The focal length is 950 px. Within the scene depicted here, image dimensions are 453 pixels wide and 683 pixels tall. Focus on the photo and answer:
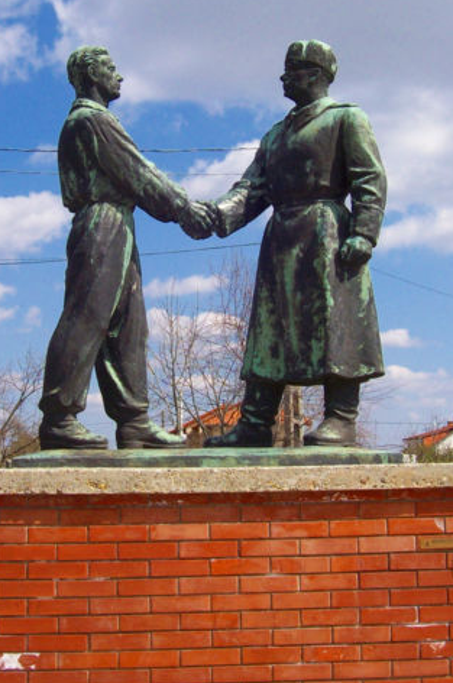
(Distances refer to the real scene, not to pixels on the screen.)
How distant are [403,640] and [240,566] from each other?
0.74 meters

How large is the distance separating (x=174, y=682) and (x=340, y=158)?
2.69 metres

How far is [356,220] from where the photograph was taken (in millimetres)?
4854

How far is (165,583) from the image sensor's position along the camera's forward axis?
13.4ft

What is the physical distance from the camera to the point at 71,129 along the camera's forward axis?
4914 millimetres

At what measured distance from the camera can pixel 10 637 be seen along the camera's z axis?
4.04 metres

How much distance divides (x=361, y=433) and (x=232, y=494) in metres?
21.3

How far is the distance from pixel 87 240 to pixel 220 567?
1766 mm

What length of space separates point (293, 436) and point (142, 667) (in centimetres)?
1354

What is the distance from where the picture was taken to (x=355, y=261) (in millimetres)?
4821

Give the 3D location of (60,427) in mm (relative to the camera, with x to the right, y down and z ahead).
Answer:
(-817, 421, 4692)

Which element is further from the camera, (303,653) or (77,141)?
(77,141)

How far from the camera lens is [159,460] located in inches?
176

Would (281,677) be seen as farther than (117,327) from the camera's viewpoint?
No

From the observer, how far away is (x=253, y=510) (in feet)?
13.5

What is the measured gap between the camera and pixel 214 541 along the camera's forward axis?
410 cm

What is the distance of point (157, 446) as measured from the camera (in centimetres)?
490

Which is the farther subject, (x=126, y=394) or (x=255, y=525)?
(x=126, y=394)

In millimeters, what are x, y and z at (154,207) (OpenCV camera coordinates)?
(-383, -709, 4998)

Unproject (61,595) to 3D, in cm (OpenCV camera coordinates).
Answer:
(-69, 106, 406)

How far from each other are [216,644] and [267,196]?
8.20 ft
